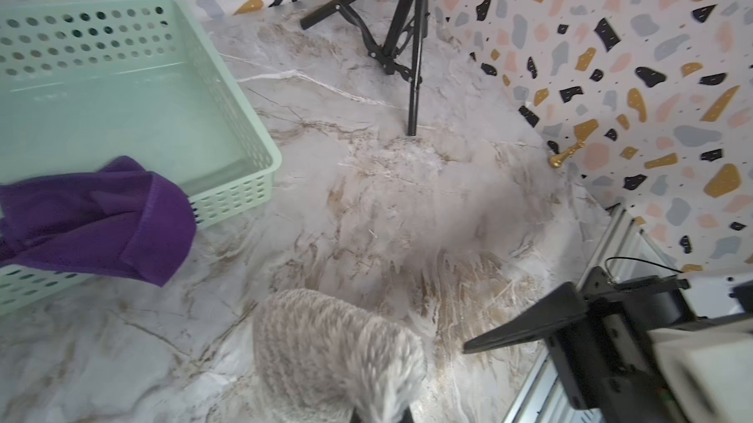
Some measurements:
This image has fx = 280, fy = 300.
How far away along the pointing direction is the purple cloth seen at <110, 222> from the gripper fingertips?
About 0.164 m.
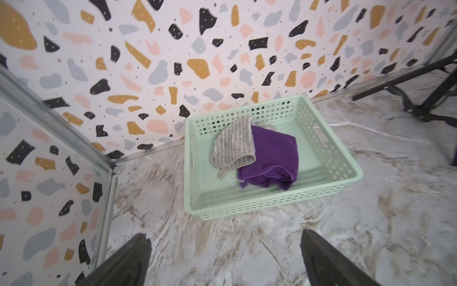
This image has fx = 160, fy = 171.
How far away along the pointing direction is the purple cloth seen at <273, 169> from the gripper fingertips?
About 0.247 m.
